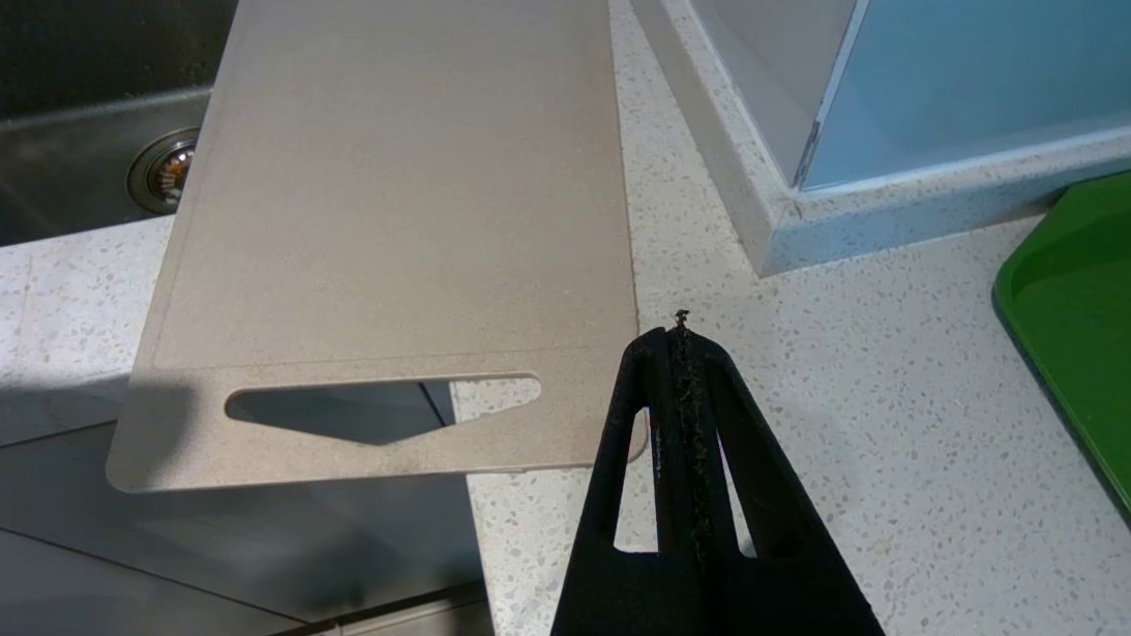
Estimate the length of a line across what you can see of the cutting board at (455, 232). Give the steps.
Actual size ≈ 25.5 cm
Endpoints: (168, 247), (626, 224)
Size in pixels = sqrt((626 - 168)^2 + (247 - 224)^2) = 459 px
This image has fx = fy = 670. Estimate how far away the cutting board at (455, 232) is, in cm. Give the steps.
Depth = focal length * actual size / size in pixels = 670 * 25.5 / 459 = 37.2 cm
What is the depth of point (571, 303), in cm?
35.3
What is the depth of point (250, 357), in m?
0.339
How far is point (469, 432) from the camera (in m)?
0.321
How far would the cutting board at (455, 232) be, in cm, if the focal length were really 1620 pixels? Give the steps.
Depth = focal length * actual size / size in pixels = 1620 * 25.5 / 459 = 90.0 cm
